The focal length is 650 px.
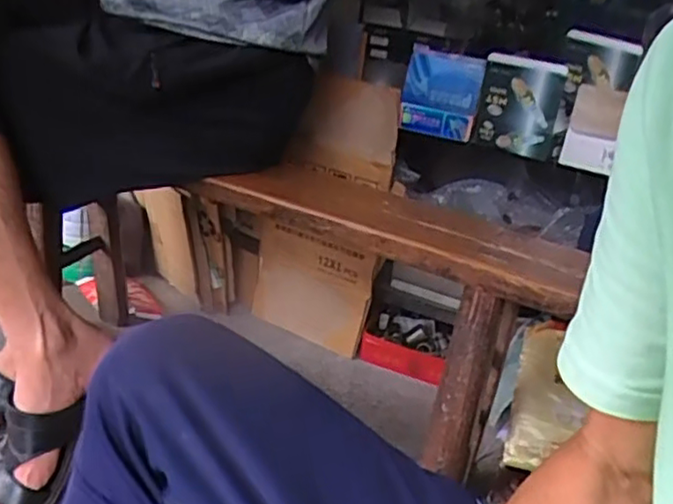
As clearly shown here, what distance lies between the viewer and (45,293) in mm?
768

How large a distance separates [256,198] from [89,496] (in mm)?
453

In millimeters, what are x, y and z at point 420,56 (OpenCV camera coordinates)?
(154, -356, 1195)

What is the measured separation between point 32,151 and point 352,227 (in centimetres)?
37.0

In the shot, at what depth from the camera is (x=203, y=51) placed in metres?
0.763

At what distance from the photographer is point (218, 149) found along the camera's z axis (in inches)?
31.93

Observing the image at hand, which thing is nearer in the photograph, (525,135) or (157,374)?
(157,374)

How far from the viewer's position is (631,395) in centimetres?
31.0

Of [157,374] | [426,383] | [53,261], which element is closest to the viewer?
[157,374]

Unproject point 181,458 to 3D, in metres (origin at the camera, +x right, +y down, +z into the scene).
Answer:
(-0.087, 0.116, 0.368)

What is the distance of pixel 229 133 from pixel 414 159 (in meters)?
0.587

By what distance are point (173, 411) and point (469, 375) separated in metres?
0.403

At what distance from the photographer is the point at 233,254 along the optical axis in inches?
51.58

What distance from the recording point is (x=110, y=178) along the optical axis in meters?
0.788

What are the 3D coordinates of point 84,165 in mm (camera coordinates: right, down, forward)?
(-293, -101, 759)

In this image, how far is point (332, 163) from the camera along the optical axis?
115.2cm

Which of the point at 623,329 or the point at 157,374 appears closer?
the point at 623,329

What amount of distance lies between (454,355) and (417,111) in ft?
2.037

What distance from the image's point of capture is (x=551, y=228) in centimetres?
125.4

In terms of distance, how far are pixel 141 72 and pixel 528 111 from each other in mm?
686

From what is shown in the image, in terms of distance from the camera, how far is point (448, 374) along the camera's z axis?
28.23 inches

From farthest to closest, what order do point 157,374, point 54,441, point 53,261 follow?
point 53,261
point 54,441
point 157,374
